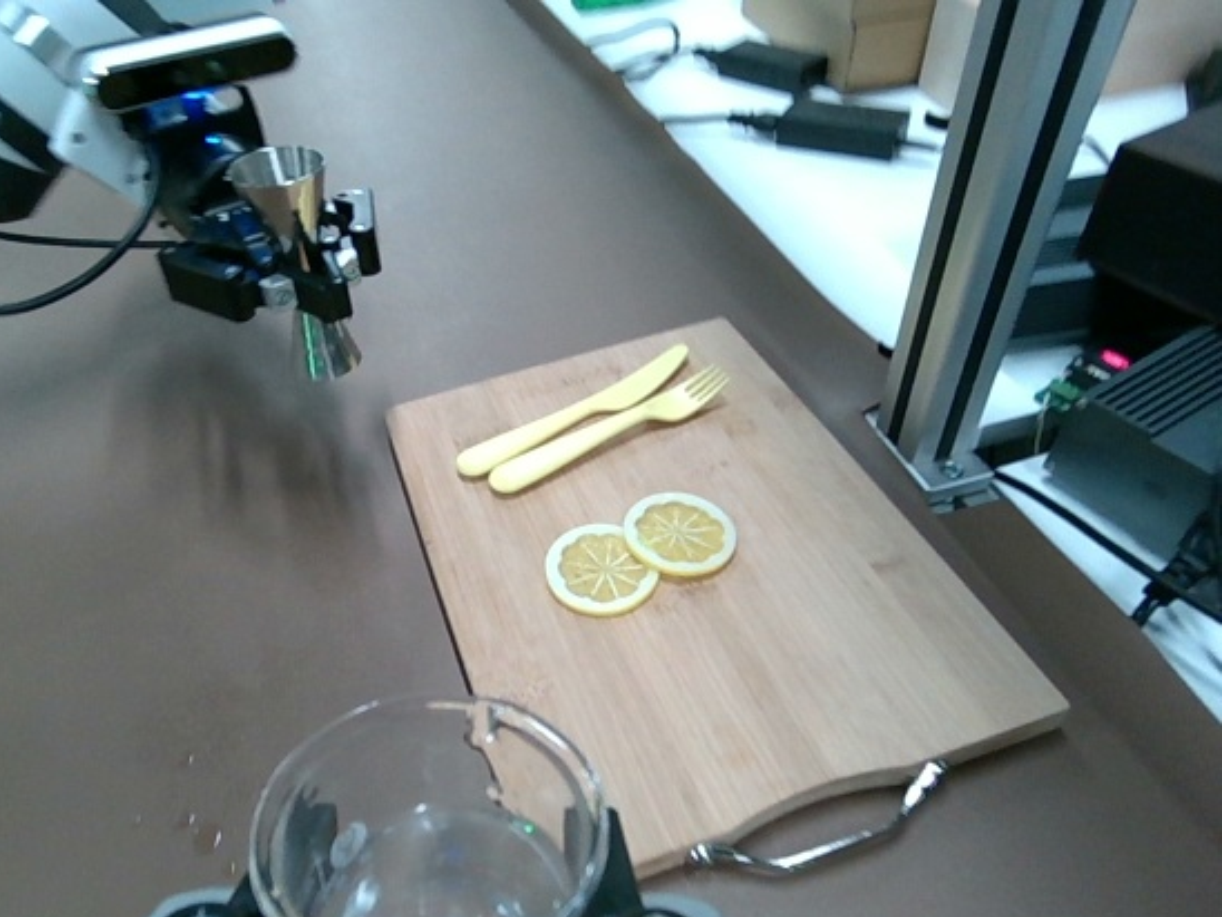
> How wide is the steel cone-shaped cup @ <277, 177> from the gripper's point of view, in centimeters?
I'd say 4.3 cm.
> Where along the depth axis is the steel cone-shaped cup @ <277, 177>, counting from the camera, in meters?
The camera is 0.432 m from the steel cone-shaped cup @ <277, 177>.
